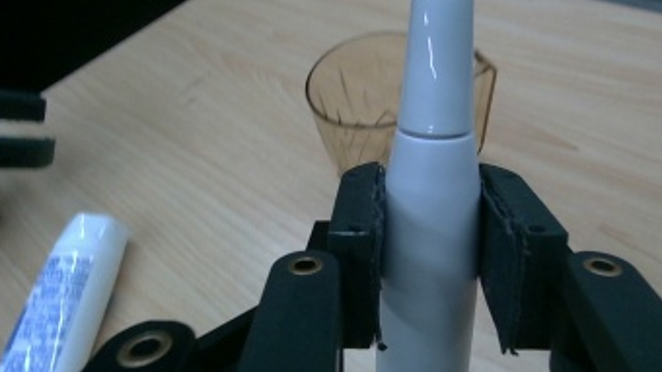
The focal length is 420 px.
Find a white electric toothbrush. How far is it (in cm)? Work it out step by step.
Position in the image: (433, 178)
Opposite edges: (388, 169), (478, 173)
Apparent size = √((478 - 388)² + (173 - 169)²) = 90 px
Physical size ≈ 1.9 cm
Depth = focal length × physical size / apparent size = 420 × 1.9 / 90 = 8.9 cm
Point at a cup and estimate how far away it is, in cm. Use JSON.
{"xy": [355, 76], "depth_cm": 25.9}
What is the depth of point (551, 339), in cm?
7.6
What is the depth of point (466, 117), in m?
0.085
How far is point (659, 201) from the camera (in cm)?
26.5
